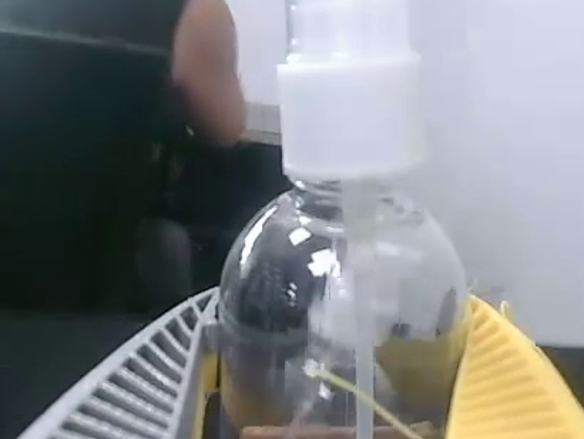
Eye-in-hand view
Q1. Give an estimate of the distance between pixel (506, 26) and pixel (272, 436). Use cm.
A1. 106.7 cm

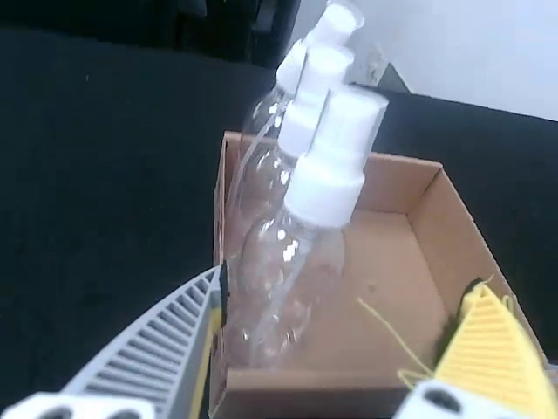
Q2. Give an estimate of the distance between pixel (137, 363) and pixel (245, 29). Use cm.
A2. 133.9 cm

